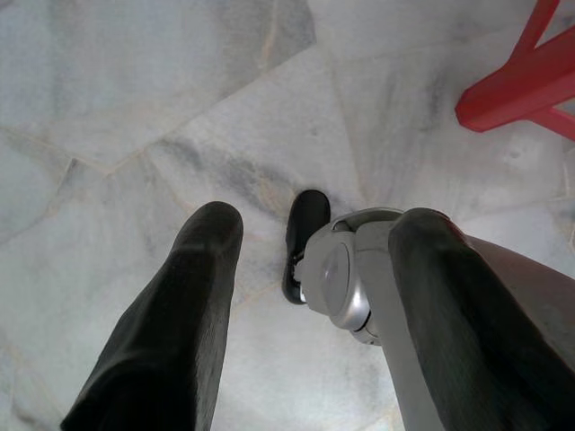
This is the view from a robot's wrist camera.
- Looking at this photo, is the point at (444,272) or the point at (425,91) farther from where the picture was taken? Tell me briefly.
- That would be the point at (425,91).
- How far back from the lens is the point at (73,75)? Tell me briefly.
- The point at (73,75) sits about 63.6 centimetres away.
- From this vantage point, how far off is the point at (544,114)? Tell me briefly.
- Roughly 51.9 centimetres.
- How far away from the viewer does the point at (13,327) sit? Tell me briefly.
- That's 64.8 centimetres.
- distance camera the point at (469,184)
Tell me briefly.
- Maybe 65.0 centimetres.
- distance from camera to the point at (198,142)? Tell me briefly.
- The depth is 63.8 centimetres.
